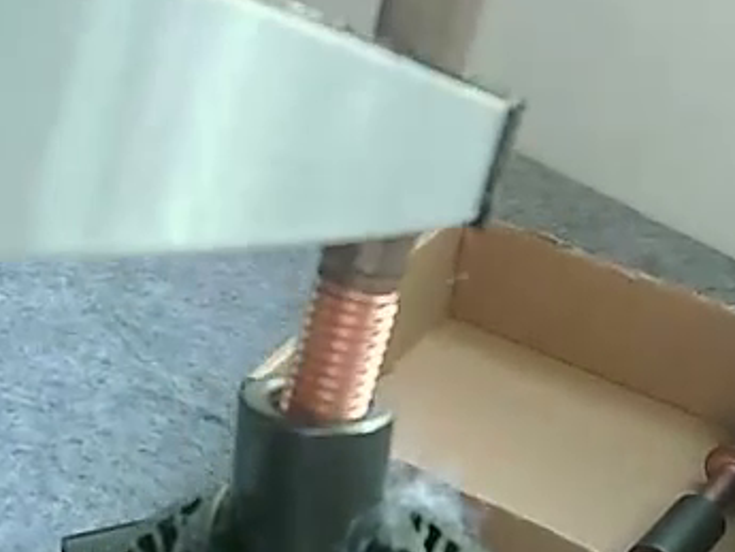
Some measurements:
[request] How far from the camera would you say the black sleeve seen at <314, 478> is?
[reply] Roughly 4.1 inches.
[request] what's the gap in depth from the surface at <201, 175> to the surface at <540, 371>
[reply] Roughly 12.6 inches.
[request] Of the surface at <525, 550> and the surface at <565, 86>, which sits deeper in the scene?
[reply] The surface at <565, 86>.
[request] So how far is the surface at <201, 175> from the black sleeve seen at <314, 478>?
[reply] Roughly 1.8 inches.
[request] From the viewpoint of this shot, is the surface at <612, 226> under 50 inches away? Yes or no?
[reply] Yes.
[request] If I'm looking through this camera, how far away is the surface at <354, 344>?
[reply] Roughly 4.1 inches.
